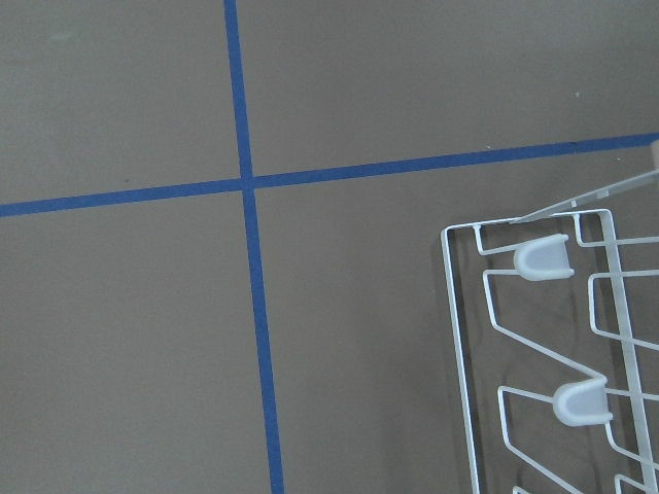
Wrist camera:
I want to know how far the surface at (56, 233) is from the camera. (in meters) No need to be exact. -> 0.39 meters
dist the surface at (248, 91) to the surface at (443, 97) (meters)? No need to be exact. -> 0.16 meters
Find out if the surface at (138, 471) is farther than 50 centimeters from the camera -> no
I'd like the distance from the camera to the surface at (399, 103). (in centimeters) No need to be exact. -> 39 centimeters
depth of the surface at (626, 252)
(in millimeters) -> 381 millimeters
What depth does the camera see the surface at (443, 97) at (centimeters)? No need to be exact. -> 39 centimeters
